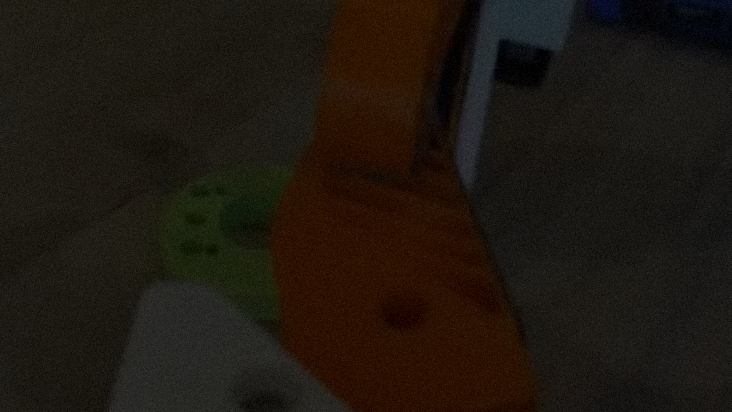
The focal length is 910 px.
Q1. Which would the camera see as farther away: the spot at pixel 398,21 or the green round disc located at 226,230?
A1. the green round disc located at 226,230

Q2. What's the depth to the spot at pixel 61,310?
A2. 38.3 cm

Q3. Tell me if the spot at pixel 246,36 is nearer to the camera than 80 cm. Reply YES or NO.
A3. YES

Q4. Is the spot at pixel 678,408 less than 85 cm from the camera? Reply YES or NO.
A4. YES

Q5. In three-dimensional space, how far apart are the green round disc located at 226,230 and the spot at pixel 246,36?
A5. 19.9 cm

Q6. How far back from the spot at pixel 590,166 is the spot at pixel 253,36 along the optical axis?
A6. 8.2 cm

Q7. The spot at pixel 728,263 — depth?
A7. 43.5 cm

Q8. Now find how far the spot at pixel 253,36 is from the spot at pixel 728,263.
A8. 31.1 cm

